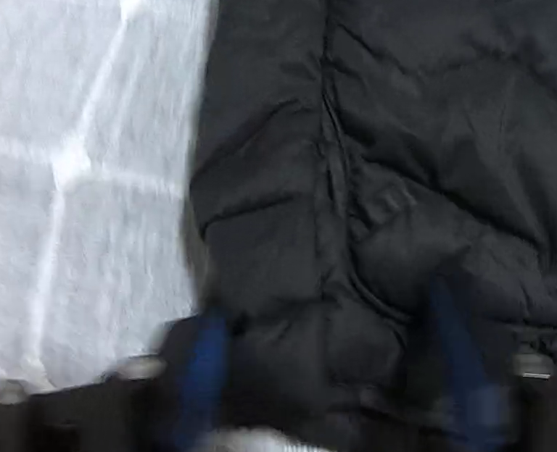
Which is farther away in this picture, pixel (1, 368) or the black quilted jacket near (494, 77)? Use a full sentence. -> Between pixel (1, 368) and the black quilted jacket near (494, 77), the one lying at greater depth is the black quilted jacket near (494, 77).
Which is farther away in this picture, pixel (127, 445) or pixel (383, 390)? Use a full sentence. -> Between pixel (127, 445) and pixel (383, 390), the one lying at greater depth is pixel (383, 390).
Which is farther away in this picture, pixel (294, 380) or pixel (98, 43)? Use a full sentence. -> Between pixel (294, 380) and pixel (98, 43), the one lying at greater depth is pixel (98, 43).
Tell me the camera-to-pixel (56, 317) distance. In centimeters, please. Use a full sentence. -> Pixel (56, 317) is at a depth of 11.1 cm.
